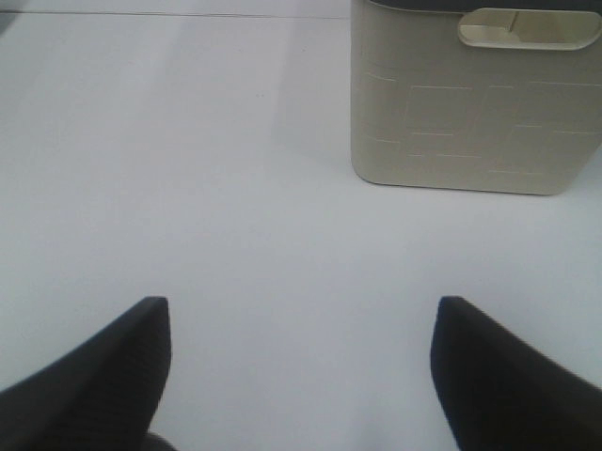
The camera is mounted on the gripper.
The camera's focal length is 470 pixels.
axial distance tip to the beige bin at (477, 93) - 27.7 cm
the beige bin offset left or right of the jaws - right by 14.5 cm
